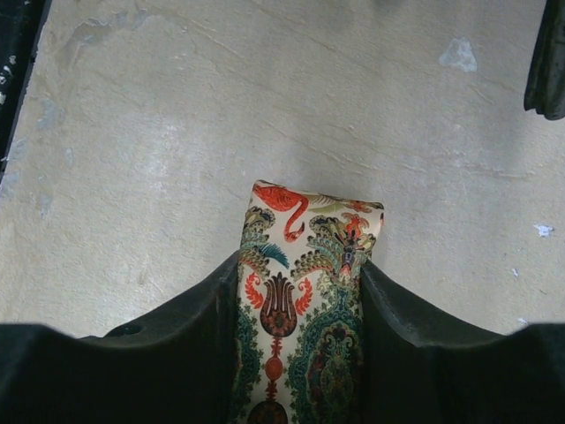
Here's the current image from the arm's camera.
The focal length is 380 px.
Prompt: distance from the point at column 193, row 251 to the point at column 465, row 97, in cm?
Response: 13.4 centimeters.

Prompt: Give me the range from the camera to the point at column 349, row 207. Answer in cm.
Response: 12.6 centimeters.

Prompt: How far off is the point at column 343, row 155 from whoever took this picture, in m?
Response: 0.161 meters.

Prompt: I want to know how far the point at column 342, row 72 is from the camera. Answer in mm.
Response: 166 millimeters.

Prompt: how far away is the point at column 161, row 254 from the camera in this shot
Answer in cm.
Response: 15.5 centimeters.

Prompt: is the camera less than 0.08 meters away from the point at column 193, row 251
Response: Nope.

